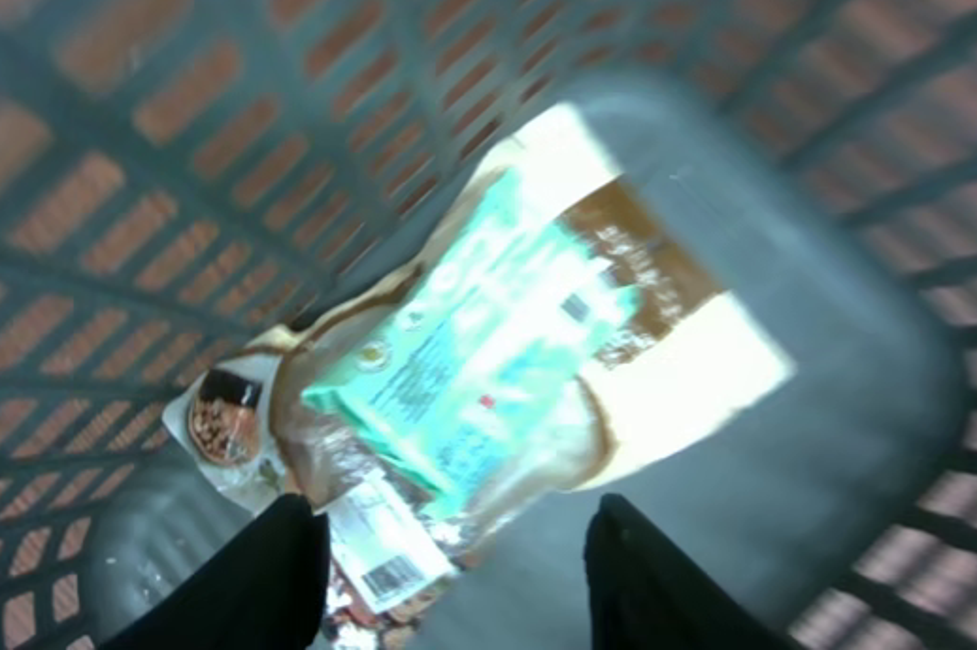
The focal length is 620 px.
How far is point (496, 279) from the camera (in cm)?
23.3
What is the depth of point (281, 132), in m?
0.16
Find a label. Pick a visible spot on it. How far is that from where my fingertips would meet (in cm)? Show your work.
Where the fingertips would meet: at (432, 528), depth ≈ 9.5 cm
Label: at (387, 554), depth ≈ 24.4 cm
Ahead = object depth − fingertip depth = 24.4 − 9.5 = 14.9 cm
Right of the fingertips ≈ -1.9 cm
Down from the fingertips ≈ 6.3 cm
Straight-line distance = √(ahead² + right² + down²) = √(14.9² + (-1.9)² + 6.3²) = 16.3 cm
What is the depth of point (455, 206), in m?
0.27
